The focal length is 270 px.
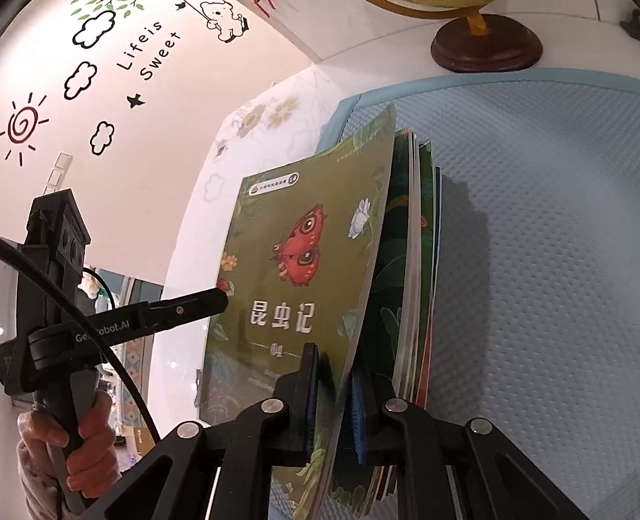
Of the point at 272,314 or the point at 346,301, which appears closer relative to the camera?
the point at 346,301

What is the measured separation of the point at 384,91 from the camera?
10.73 inches

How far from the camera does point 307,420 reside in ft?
0.231

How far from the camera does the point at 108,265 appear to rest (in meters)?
1.050

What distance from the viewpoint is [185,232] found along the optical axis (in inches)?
21.36

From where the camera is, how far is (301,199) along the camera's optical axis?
0.612 feet

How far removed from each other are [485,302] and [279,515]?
0.276m

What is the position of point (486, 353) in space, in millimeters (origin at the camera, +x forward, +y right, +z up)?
(139, 102, -56)

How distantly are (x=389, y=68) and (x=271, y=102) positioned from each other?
26.7cm

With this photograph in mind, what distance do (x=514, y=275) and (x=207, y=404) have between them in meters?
0.245

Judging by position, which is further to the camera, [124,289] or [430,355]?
[124,289]

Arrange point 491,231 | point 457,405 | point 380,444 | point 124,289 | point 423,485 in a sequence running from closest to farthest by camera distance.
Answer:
point 423,485 < point 380,444 < point 457,405 < point 491,231 < point 124,289

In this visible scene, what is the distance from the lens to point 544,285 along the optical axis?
12.7cm

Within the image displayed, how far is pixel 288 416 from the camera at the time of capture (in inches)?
2.82

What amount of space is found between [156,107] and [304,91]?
123.7cm

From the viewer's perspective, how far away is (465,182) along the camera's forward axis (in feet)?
0.595

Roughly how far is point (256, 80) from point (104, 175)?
3.733ft

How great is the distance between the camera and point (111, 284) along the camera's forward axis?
4.092ft

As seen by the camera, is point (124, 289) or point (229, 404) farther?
point (124, 289)

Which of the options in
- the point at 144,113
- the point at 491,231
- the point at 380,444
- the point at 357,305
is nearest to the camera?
the point at 380,444

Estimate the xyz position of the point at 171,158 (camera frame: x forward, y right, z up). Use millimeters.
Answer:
(1226, -776, 544)

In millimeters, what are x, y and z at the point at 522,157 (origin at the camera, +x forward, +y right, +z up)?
(154, 148, 80)

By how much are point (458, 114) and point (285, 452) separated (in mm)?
267
